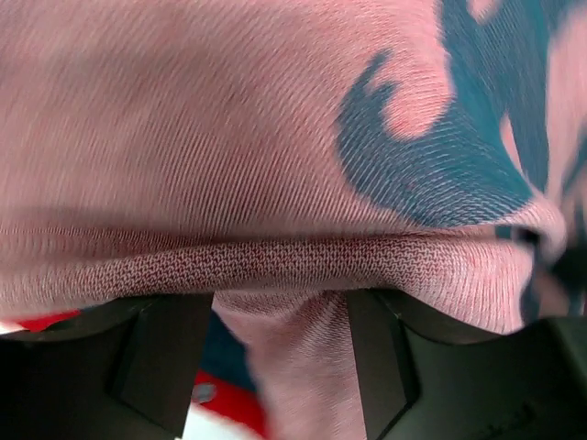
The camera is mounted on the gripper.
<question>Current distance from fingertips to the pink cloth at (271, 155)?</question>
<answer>around 5.5 cm</answer>
